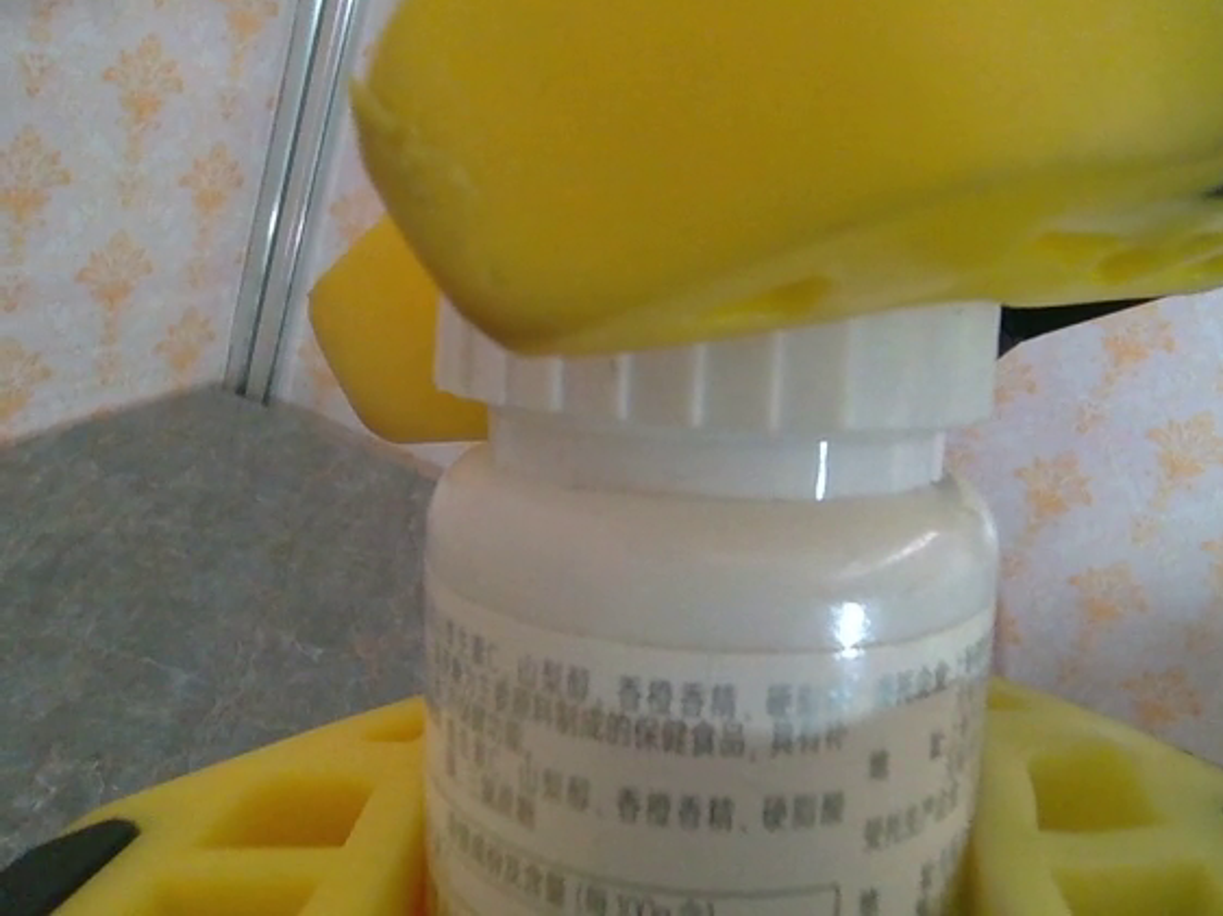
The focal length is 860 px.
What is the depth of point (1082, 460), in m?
0.62
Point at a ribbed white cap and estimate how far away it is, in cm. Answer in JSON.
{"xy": [906, 370], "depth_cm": 5.5}
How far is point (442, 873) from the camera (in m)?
0.06
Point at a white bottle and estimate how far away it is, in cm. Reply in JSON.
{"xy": [712, 566], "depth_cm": 5.3}
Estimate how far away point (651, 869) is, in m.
0.05
